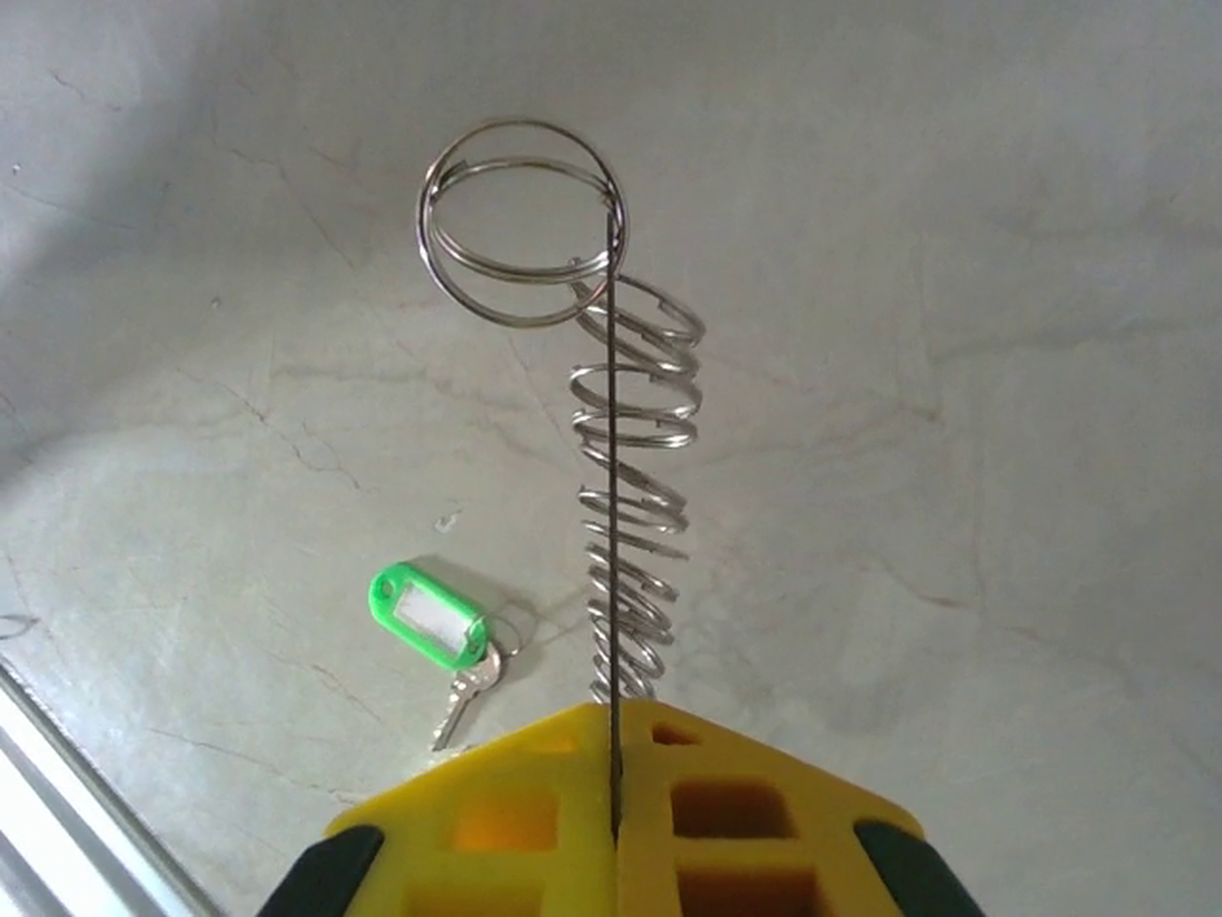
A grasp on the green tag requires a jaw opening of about 2.4 cm.
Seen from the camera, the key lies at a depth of 24.9 cm.
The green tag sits 25.5 cm from the camera.
